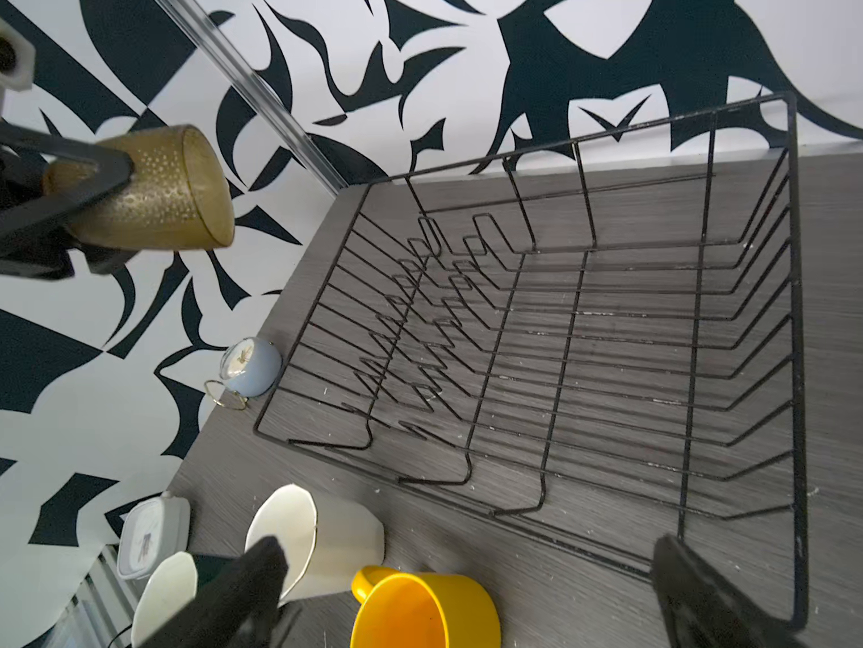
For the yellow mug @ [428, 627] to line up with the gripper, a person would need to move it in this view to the right.
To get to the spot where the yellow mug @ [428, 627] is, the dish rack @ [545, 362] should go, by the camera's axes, 11.6 cm to the left, 20.9 cm down and 7.8 cm back.
